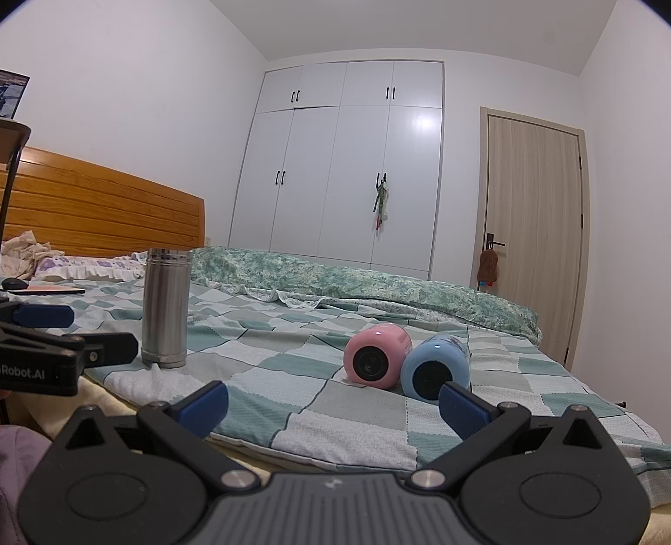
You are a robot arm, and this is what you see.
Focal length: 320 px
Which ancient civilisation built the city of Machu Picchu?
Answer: The Inca
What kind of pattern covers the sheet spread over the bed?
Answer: The sheet has a checked pattern of squares.
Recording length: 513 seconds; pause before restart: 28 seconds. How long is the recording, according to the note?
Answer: The recording is 513 seconds long.
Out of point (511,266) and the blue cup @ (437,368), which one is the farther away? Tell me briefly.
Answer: Point (511,266) lies farther out.
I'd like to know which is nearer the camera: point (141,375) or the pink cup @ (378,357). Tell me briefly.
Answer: Point (141,375) is nearer.
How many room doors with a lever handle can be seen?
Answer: There is one room door with a lever handle.
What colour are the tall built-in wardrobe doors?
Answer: The wardrobe doors are white.
